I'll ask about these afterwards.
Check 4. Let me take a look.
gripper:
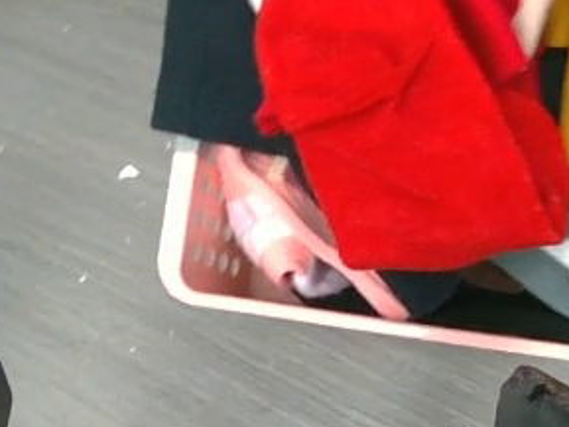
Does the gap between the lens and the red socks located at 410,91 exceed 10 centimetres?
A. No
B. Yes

B. Yes

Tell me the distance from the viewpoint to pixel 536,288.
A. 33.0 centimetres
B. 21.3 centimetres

A. 33.0 centimetres

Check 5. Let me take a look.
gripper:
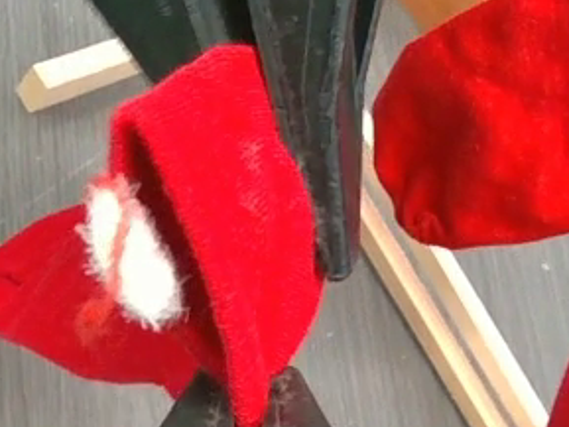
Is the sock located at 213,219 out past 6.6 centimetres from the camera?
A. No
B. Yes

B. Yes

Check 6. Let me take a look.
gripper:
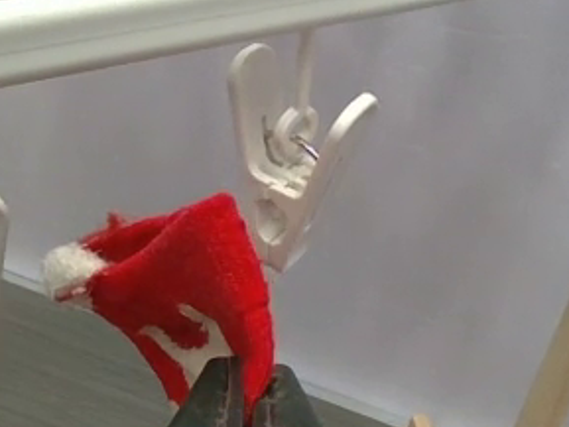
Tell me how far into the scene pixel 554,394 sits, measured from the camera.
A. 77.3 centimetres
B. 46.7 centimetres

B. 46.7 centimetres

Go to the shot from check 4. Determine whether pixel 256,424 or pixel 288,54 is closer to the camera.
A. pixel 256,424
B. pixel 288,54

B. pixel 288,54

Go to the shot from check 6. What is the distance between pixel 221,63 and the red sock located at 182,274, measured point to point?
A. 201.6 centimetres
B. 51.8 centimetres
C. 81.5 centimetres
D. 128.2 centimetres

B. 51.8 centimetres

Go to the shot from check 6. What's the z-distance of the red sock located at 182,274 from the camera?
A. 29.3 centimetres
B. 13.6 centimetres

B. 13.6 centimetres

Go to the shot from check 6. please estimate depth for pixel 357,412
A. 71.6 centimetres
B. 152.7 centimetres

A. 71.6 centimetres

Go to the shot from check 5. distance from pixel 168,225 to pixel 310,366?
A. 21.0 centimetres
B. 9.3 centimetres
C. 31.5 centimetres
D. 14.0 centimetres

C. 31.5 centimetres

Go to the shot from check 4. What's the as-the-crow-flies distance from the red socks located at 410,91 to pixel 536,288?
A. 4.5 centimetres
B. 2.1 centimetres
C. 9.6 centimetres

C. 9.6 centimetres

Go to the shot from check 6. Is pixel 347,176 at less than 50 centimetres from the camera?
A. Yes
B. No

B. No

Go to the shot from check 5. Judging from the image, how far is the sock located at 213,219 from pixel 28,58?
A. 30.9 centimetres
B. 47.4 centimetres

A. 30.9 centimetres

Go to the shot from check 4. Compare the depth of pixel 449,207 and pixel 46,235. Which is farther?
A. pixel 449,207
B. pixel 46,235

B. pixel 46,235

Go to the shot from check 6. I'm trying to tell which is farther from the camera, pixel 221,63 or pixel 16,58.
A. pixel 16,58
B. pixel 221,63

B. pixel 221,63

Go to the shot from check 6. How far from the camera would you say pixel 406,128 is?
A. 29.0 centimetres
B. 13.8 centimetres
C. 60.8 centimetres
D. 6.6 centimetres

C. 60.8 centimetres

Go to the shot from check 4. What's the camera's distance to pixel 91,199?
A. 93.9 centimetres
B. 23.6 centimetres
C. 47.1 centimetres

C. 47.1 centimetres

